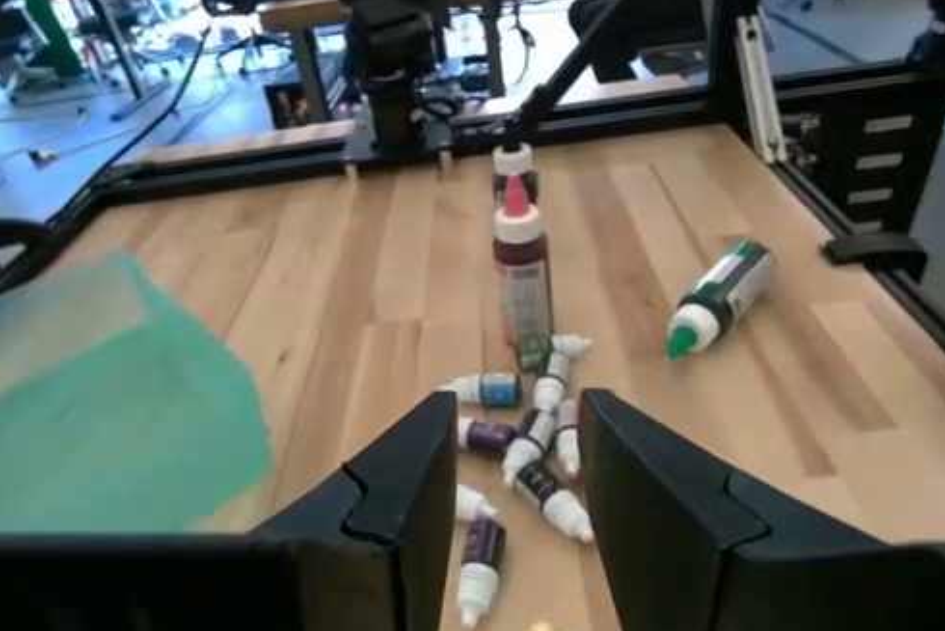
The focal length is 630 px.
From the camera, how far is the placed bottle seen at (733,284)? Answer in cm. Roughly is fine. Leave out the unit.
39
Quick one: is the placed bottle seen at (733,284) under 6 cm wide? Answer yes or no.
yes
